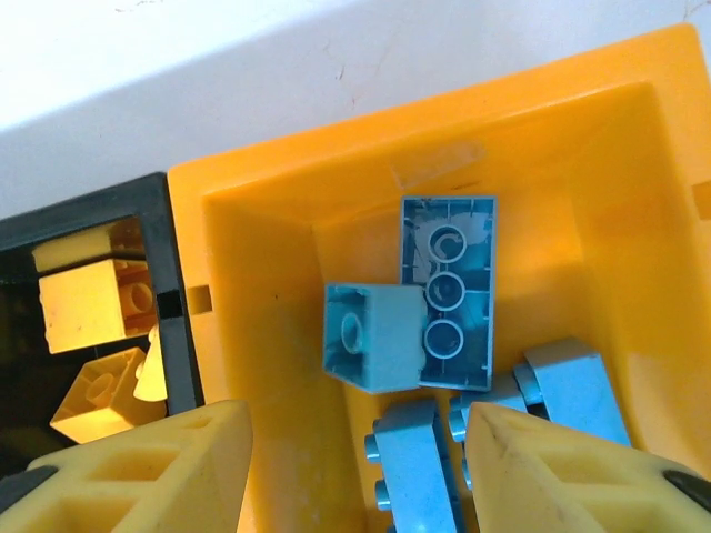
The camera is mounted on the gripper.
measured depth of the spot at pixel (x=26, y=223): 12.3 centimetres
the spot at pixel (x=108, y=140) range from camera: 21.1 centimetres
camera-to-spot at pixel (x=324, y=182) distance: 11.6 centimetres
